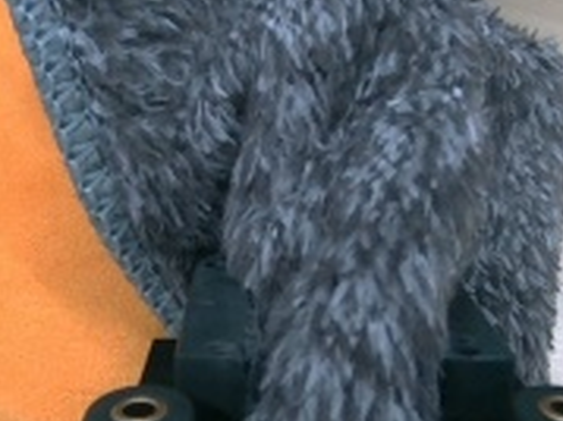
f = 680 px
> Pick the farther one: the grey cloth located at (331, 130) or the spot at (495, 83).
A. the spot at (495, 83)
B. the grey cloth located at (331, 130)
A
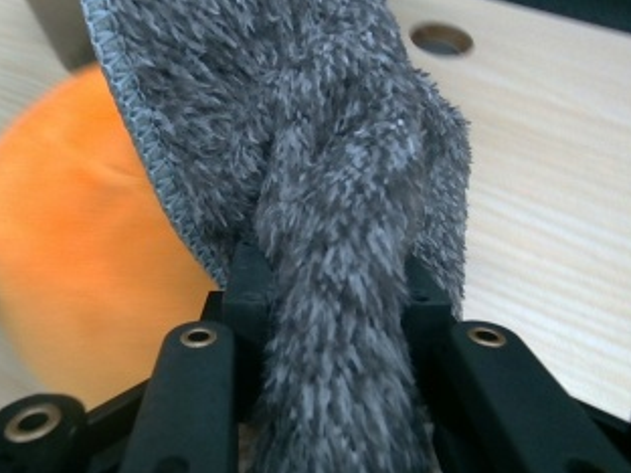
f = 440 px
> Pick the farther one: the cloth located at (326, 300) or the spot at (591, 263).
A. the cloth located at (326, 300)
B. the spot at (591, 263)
B
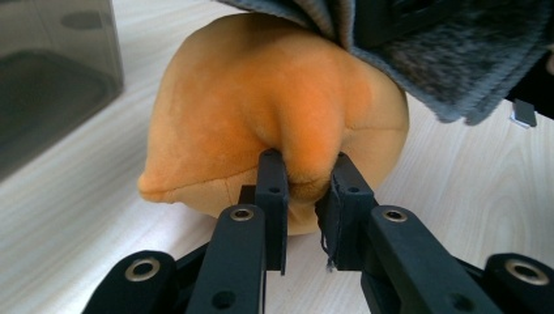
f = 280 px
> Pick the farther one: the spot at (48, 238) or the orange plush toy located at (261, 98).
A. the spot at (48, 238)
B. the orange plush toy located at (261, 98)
A
